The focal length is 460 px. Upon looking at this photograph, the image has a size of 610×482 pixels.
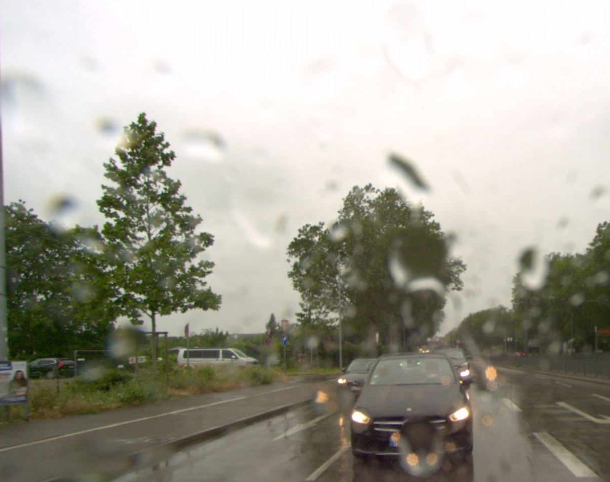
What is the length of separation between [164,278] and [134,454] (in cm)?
960

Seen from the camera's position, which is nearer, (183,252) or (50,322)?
(183,252)

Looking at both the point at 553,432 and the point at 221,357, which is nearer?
the point at 553,432

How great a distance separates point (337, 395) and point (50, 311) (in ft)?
119

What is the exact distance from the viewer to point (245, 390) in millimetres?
18483

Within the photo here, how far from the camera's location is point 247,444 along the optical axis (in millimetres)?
8654

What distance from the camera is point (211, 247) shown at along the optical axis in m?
17.5

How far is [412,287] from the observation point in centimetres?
3950

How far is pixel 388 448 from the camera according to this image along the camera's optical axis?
5.44 m

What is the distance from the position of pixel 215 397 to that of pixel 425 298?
37.2 m

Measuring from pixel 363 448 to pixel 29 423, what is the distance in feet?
28.3

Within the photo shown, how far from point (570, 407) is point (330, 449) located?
24.1 feet

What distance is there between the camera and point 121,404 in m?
13.0

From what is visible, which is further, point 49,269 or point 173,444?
point 49,269

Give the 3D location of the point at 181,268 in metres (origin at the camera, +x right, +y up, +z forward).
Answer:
(-3.50, -0.96, 15.66)

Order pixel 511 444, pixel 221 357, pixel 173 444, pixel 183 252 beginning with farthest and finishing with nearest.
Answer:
pixel 221 357 → pixel 183 252 → pixel 173 444 → pixel 511 444

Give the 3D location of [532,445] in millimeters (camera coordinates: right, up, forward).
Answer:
(3736, -3296, 6527)

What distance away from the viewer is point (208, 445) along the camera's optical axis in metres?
9.00

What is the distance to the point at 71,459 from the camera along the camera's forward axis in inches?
302

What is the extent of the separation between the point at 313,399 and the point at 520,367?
23.6 metres

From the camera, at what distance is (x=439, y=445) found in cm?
571

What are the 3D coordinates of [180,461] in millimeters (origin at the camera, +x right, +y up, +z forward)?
(-2009, -3589, 7730)

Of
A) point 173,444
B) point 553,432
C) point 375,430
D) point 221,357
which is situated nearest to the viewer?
point 375,430
